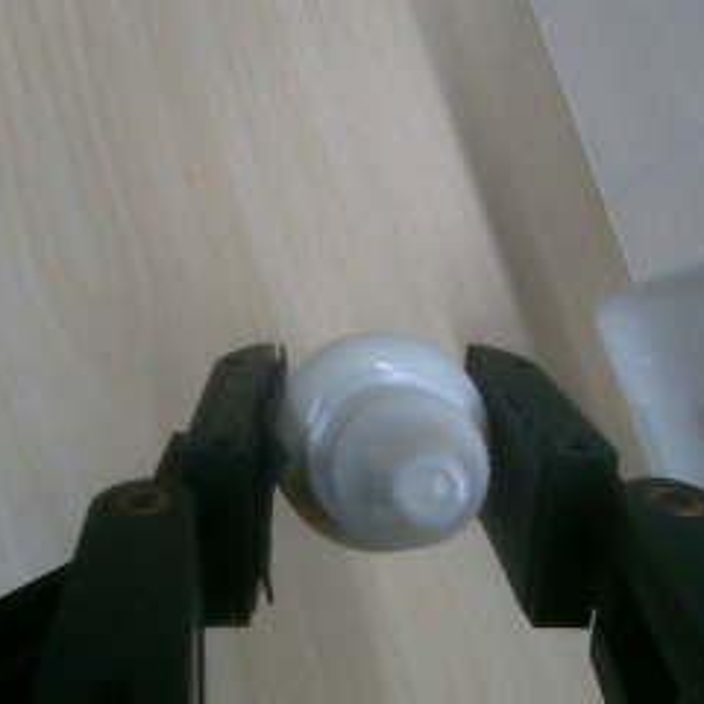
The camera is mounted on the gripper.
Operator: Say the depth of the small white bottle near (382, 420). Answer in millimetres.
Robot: About 79 millimetres.
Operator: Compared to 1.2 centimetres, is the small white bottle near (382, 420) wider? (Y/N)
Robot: Y
